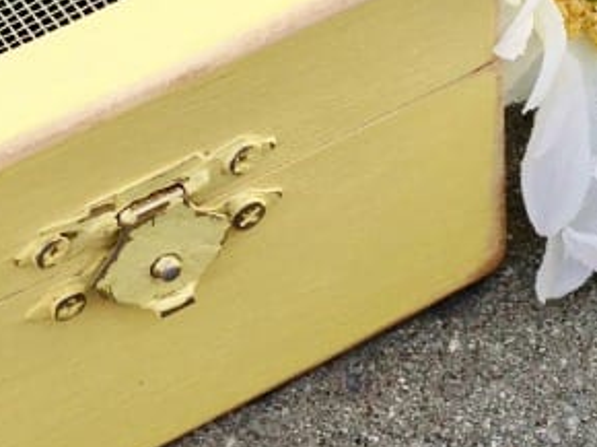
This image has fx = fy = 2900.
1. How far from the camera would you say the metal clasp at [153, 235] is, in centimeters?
Around 35.6 cm.
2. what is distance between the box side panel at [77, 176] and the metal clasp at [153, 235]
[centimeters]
Around 1.6 cm.
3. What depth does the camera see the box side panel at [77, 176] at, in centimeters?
About 34.5 cm from the camera.
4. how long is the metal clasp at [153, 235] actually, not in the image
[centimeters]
I make the metal clasp at [153, 235] about 3.7 cm.
